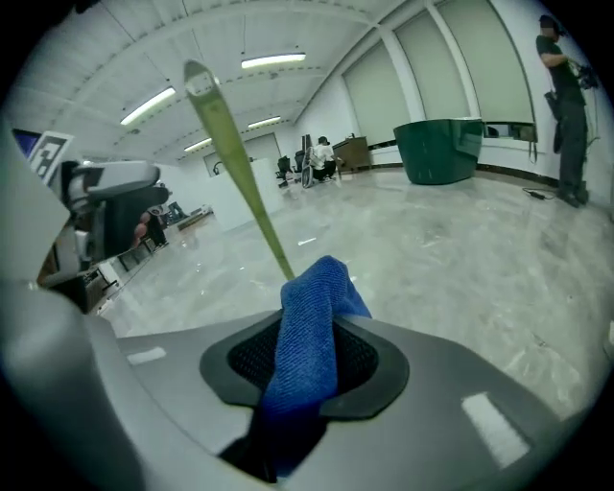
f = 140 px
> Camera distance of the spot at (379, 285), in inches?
Roughly 13.8 inches
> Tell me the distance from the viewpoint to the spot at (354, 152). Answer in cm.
Roughly 298.5 centimetres
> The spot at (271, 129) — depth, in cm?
Roughly 628.2 centimetres
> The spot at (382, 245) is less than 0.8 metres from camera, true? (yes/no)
Yes
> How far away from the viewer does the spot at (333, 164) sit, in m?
Roughly 2.967 metres
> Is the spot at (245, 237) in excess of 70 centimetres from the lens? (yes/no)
Yes
